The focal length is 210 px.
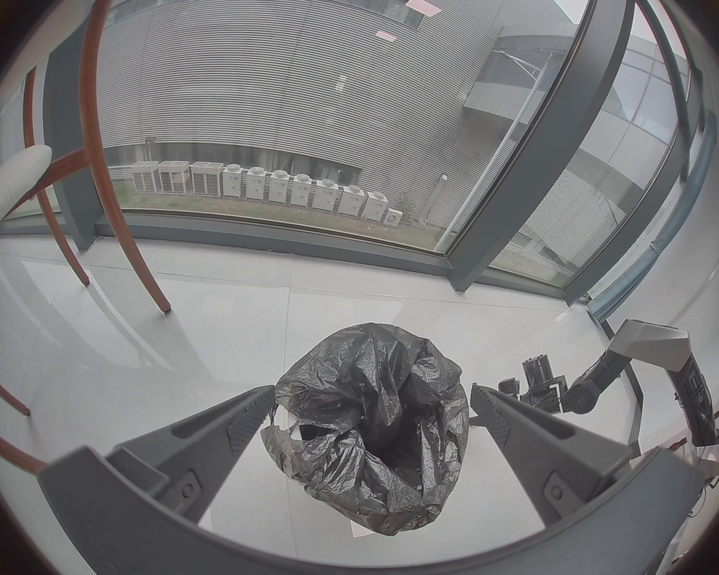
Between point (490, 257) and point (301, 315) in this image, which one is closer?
point (301, 315)

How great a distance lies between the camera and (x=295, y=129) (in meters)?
0.437

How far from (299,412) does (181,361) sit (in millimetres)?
344

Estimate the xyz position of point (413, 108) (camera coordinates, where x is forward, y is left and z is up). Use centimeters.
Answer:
(42.8, -13.7, 46.5)

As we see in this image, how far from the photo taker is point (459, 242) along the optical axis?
790mm

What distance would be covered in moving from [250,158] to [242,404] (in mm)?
610

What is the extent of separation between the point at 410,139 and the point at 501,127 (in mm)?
314

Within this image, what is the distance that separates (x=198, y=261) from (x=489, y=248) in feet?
3.080

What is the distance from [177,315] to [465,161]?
35.44 inches

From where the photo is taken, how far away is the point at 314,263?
2.138 feet

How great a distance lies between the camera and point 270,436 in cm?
17.9

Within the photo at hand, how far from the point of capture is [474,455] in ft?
1.258

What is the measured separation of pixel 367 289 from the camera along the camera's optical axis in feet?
2.128

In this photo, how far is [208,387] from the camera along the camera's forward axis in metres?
0.330

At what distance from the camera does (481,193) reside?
64.2 centimetres

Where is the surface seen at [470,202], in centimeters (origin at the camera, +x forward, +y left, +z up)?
(66.8, -40.0, 30.9)

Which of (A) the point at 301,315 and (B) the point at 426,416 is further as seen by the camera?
(A) the point at 301,315

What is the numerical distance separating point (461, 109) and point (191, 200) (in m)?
0.836

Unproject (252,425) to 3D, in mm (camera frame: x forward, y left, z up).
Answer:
(74, 47, -60)

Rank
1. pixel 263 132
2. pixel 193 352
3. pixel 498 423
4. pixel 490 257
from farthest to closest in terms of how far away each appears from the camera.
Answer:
pixel 490 257
pixel 263 132
pixel 193 352
pixel 498 423

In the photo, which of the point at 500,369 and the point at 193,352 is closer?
the point at 193,352

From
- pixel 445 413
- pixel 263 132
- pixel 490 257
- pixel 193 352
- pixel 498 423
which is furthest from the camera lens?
pixel 490 257

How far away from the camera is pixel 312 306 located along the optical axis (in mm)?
542
